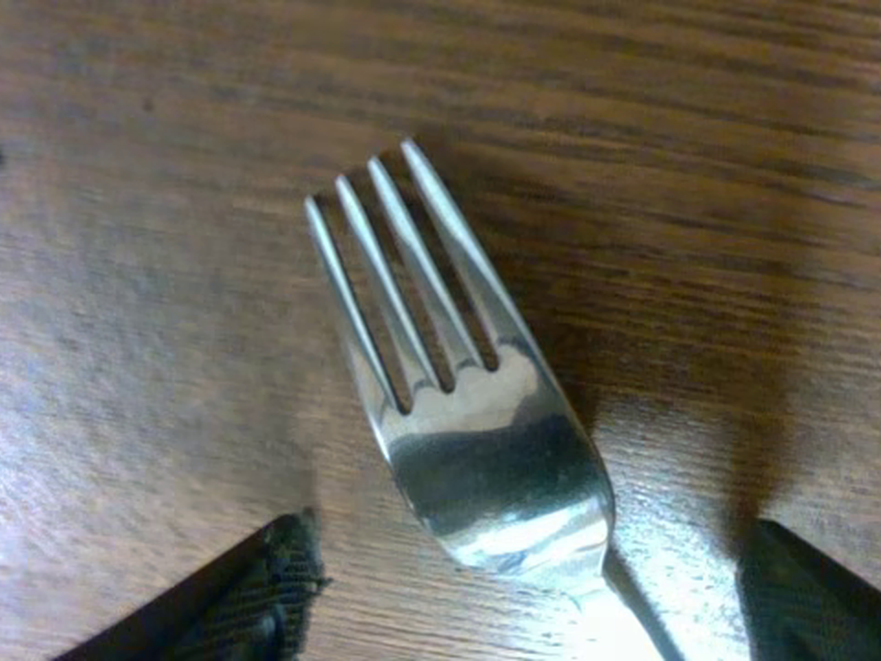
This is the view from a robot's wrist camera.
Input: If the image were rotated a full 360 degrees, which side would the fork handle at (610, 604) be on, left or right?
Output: right
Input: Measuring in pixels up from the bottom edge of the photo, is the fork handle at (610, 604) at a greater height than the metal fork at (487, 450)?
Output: no
